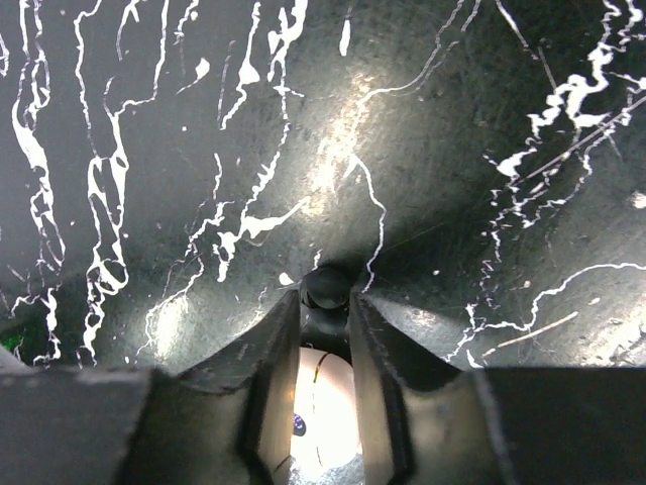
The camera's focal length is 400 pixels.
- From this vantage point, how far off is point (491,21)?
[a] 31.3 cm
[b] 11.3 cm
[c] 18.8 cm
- b
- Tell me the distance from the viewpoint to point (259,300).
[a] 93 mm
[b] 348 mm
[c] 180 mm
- c
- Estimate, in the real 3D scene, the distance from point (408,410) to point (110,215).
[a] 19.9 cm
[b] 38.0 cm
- a
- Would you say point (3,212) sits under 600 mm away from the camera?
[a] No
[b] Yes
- b
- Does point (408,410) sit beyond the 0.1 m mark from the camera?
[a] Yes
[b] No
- b
